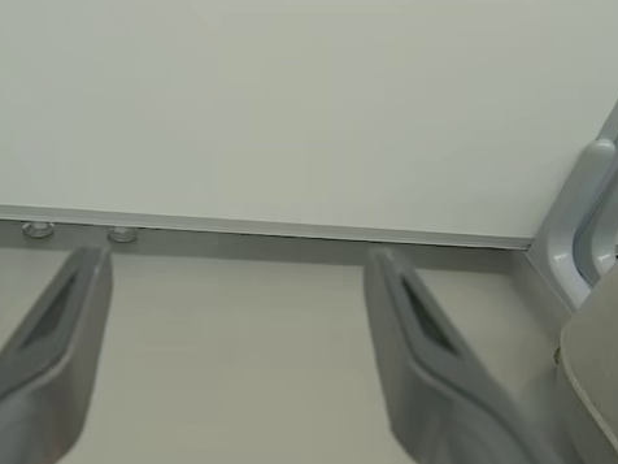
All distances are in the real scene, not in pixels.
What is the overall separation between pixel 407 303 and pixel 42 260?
30.39 inches

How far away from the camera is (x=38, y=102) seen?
0.66 meters

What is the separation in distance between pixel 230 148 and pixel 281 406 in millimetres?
302

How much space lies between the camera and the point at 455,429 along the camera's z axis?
0.271 feet

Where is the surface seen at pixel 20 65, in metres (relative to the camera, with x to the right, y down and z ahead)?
(-0.299, -0.175, 0.633)

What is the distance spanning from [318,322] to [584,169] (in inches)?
15.48

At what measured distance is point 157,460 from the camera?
597 mm

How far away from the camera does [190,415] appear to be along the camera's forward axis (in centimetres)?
65.1

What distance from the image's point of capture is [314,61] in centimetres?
70.7

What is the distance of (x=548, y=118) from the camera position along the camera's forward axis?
2.688 feet

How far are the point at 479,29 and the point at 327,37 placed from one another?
0.552 feet

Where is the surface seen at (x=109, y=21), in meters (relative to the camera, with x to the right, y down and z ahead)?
(-0.201, -0.214, 0.631)

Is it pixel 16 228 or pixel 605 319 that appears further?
pixel 16 228

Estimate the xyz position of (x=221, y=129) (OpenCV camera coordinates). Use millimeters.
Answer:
(-100, -118, 727)

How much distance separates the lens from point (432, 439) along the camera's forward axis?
0.287 feet

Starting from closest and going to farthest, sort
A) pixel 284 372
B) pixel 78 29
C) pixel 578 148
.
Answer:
pixel 78 29 < pixel 284 372 < pixel 578 148

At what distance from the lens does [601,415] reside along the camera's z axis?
24.23 inches

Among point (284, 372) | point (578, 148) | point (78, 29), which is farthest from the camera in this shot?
point (578, 148)

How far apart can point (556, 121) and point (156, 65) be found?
0.49m

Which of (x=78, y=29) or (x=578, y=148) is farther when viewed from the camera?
(x=578, y=148)

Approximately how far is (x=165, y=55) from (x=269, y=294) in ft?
1.10

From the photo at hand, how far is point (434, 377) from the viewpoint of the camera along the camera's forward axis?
0.292 feet

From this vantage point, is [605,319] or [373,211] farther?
[373,211]
